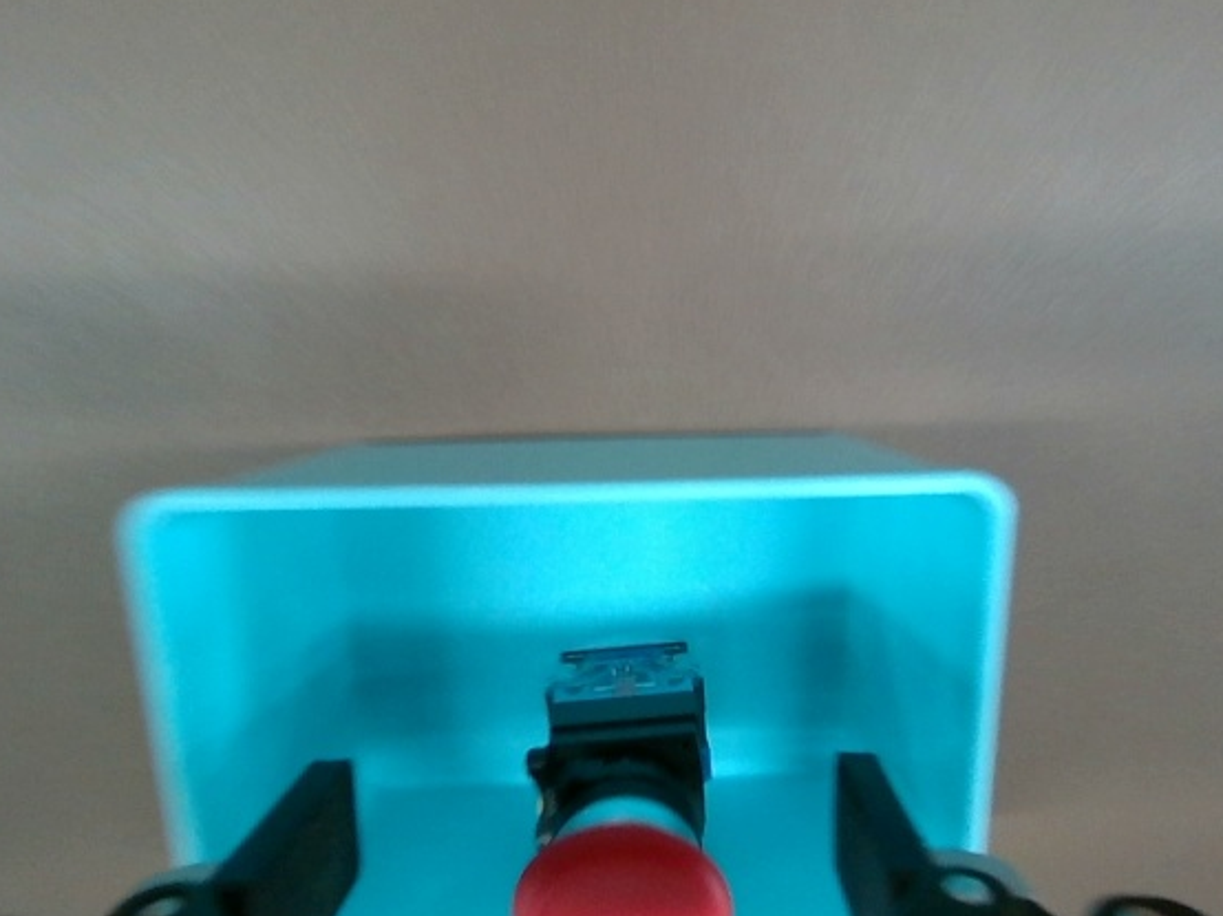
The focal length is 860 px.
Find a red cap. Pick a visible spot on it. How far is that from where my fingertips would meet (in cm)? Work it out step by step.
Where the fingertips would meet: at (600, 781), depth ≈ 16.4 cm
Red cap: at (619, 899), depth ≈ 14.3 cm
Forward = object depth - fingertip depth = 14.3 - 16.4 = -2.1 cm
Right of the fingertips ≈ 0.5 cm
Down from the fingertips ≈ 1.2 cm
Straight-line distance = √(forward² + right² + down²) = √((-2.1)² + 0.5² + 1.2²) = 2.5 cm
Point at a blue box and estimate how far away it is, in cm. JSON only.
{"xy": [369, 603], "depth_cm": 21.6}
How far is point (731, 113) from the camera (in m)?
0.19
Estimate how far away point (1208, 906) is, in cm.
24.6
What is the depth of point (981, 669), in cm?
14.7
